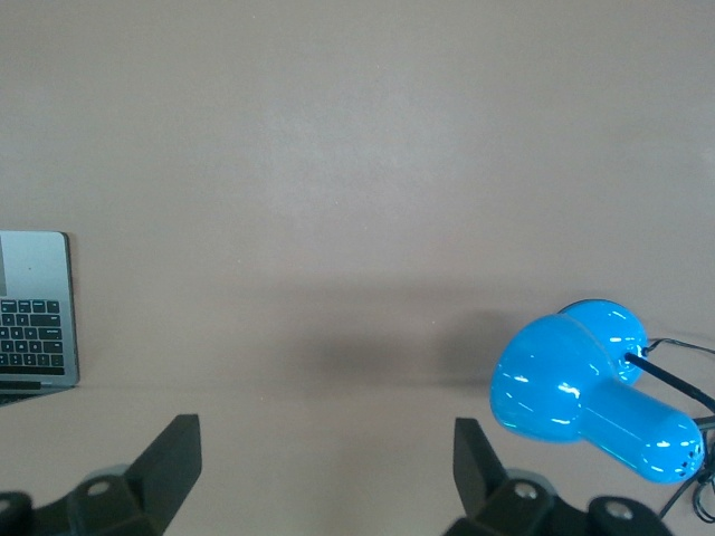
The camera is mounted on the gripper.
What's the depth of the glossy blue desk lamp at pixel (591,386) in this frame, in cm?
33.5 cm
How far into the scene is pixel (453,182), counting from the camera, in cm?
55.2 cm
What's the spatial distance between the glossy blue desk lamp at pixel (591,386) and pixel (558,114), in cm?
35.9 cm
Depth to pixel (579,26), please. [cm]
52.4 cm
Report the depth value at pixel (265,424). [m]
0.601 m
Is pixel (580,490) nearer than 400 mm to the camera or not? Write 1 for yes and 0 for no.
0
